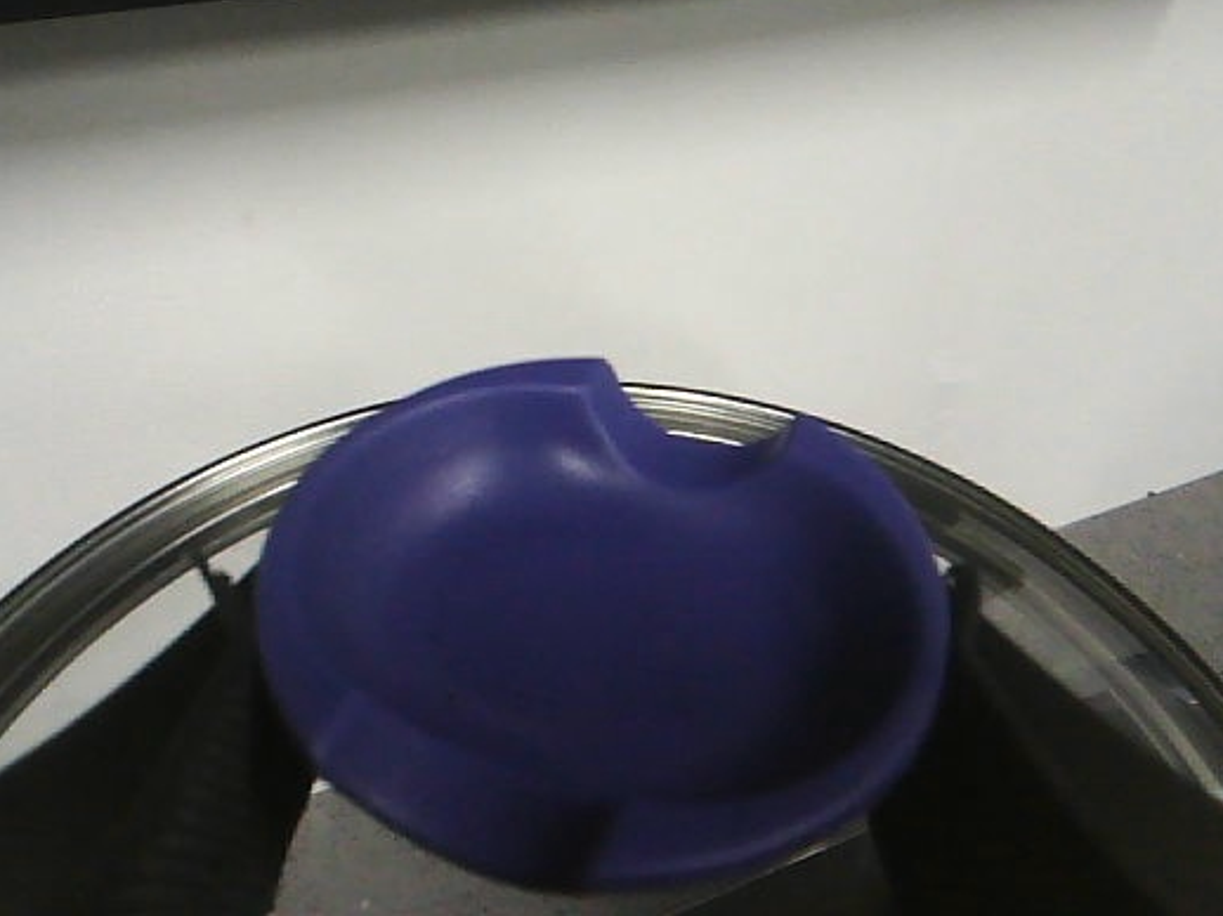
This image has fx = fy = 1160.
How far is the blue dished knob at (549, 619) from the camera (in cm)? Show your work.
Physical size ≈ 5.9 cm
Edge pixels: (267, 543), (928, 721)
Size in the image = √((928 − 267)² + (721 − 543)²) = 685 px
Distance from the camera = focal length × physical size ÷ size in the image = 1160 × 5.9 ÷ 685 = 10.0 cm
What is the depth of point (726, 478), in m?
0.12
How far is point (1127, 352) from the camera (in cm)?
52.7
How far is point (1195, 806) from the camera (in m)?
0.07
